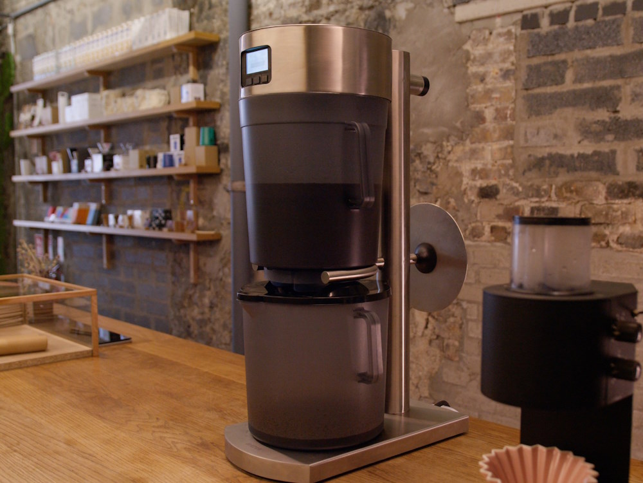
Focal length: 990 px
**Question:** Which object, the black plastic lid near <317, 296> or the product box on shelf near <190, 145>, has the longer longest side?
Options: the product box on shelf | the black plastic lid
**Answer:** the black plastic lid

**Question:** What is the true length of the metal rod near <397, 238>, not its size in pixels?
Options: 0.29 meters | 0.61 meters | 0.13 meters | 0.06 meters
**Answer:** 0.61 meters

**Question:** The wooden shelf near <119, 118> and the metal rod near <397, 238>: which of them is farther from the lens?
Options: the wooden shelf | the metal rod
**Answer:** the wooden shelf

